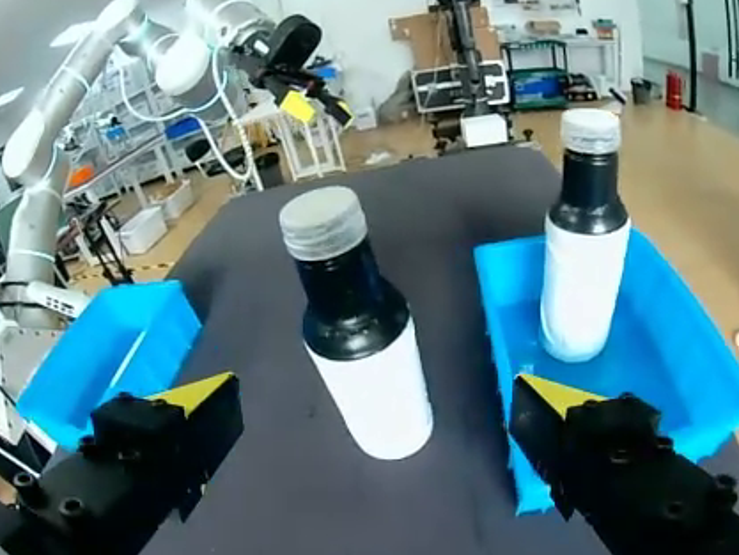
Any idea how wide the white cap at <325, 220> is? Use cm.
Somewhere near 3.8 cm.

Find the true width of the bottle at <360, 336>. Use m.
0.059 m or so.

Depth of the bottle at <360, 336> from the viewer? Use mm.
187 mm from the camera.

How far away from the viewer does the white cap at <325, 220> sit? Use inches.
About 6.4 in.

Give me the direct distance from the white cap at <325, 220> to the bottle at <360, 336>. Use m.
Approximately 0.063 m.

